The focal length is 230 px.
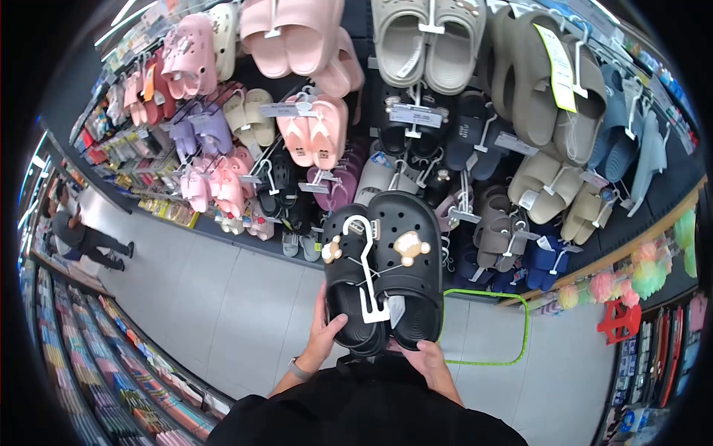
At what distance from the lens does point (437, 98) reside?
483 mm

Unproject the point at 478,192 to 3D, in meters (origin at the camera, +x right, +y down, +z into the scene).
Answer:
(0.490, -0.199, 0.908)

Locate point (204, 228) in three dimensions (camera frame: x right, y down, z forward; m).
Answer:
(-1.470, -0.086, 1.666)

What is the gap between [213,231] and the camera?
1.644m

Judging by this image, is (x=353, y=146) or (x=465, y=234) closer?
(x=353, y=146)

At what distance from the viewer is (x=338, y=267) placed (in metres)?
0.373

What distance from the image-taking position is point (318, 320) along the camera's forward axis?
385mm

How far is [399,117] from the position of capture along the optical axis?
1.313 feet

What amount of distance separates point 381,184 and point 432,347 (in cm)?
62.4

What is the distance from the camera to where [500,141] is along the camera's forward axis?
1.273 ft

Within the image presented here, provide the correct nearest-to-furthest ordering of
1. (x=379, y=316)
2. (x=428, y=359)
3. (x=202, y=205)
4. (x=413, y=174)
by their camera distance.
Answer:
1. (x=379, y=316)
2. (x=428, y=359)
3. (x=413, y=174)
4. (x=202, y=205)

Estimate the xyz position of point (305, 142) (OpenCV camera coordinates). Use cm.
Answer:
(-19.1, -29.3, 63.4)

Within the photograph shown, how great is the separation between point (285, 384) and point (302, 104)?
68.7 centimetres

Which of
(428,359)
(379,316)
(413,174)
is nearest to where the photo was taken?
(379,316)

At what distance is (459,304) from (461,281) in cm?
37.2

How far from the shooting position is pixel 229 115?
66.8cm

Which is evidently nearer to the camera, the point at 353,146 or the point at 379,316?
the point at 379,316

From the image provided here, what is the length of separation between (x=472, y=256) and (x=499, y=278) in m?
0.297

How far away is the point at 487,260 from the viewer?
88.6cm

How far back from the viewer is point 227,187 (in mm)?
901

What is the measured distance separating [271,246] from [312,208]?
1.499ft

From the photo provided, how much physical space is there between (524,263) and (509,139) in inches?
28.62

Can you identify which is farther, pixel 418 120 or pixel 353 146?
pixel 353 146
